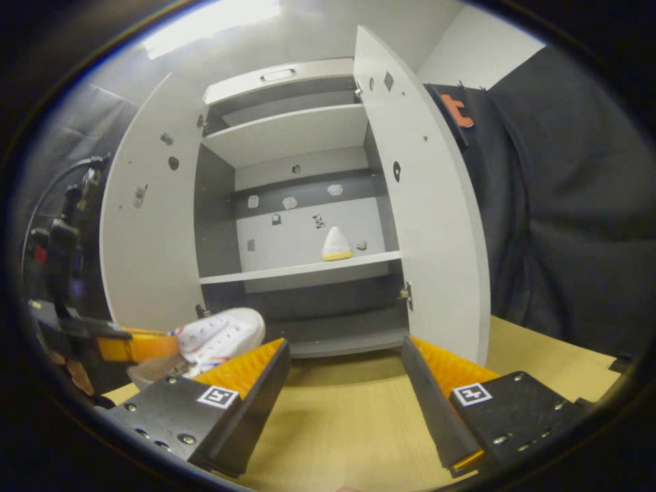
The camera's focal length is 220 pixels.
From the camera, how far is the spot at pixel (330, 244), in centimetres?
Around 45.8cm.

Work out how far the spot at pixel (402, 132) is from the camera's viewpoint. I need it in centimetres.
Roughly 28.7cm.

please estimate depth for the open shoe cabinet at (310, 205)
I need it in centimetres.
72.1cm or so.

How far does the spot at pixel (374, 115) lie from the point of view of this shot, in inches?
That's 16.0in.

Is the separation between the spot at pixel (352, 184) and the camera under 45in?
Yes.

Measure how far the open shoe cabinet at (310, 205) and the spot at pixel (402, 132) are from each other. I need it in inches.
Roughly 18.5in in a straight line.

